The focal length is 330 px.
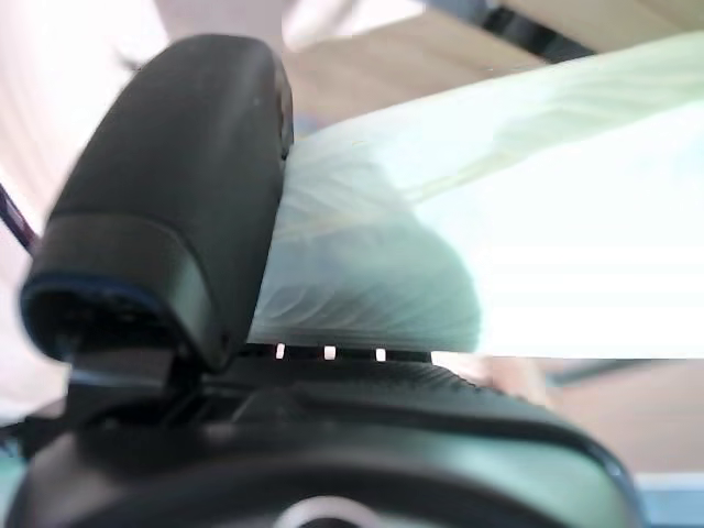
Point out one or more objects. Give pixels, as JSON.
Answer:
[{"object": "cabbage", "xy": [462, 209]}]

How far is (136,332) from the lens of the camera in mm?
55

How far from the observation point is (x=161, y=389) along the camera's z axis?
5.2cm

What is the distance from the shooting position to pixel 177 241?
0.177 ft

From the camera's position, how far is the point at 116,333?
5.6 cm
